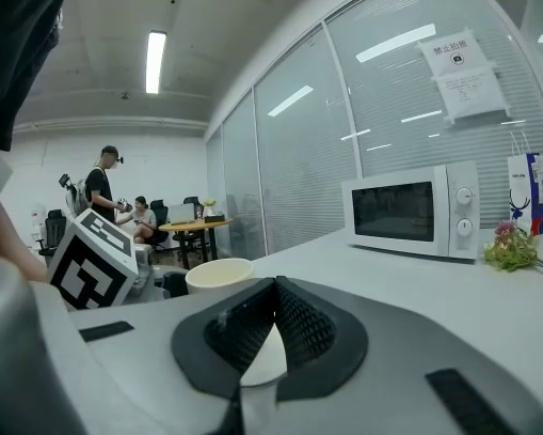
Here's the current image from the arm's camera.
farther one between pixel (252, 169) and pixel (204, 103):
pixel (204, 103)
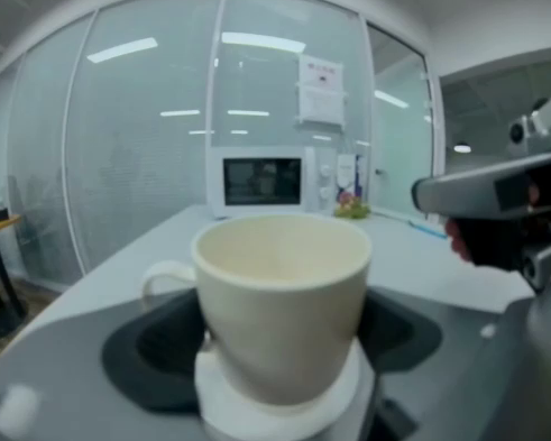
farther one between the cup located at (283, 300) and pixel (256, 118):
pixel (256, 118)
